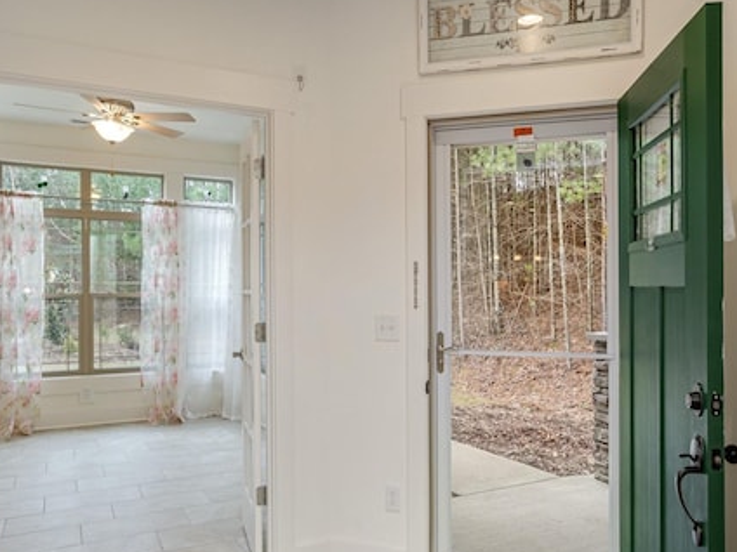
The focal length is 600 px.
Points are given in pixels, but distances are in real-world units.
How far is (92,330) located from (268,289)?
402 cm

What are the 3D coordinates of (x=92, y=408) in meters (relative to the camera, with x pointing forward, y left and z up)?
(5.87, 2.71, -1.31)

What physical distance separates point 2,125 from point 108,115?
2183 mm

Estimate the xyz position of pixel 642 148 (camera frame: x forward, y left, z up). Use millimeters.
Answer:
(2186, -993, 461)

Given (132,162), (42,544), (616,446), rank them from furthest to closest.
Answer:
(132,162) > (42,544) > (616,446)

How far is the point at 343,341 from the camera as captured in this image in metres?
2.83

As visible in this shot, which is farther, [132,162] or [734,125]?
[132,162]

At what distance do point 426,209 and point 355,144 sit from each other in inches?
18.1

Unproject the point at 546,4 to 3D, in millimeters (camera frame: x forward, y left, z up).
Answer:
(2575, -755, 1149)

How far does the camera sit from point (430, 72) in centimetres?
271

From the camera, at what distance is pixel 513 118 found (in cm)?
269

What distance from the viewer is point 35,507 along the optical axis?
12.1 ft

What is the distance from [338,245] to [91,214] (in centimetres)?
412

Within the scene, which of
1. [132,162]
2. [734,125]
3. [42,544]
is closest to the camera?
[734,125]

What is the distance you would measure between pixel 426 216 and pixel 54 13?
169cm

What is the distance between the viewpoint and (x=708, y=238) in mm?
1578

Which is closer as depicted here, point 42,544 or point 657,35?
point 657,35

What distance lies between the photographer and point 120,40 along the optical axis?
247 centimetres

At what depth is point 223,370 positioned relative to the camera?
20.6ft

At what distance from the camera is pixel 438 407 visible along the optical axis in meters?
2.78

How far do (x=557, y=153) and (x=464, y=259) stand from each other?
62 centimetres

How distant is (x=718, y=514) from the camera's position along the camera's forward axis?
1552 mm

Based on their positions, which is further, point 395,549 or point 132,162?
point 132,162
